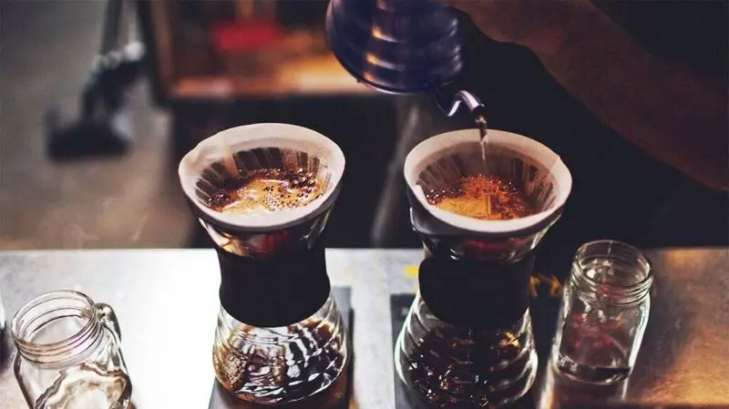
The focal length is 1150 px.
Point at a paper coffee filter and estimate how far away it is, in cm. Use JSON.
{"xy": [260, 156], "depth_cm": 91.8}
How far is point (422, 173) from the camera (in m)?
0.884
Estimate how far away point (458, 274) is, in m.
0.866
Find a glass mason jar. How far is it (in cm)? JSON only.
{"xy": [603, 313], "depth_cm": 97.8}
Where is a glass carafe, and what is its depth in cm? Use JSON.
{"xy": [283, 359], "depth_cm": 93.8}
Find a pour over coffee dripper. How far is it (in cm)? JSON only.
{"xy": [272, 269], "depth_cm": 86.5}
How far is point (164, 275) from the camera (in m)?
1.074
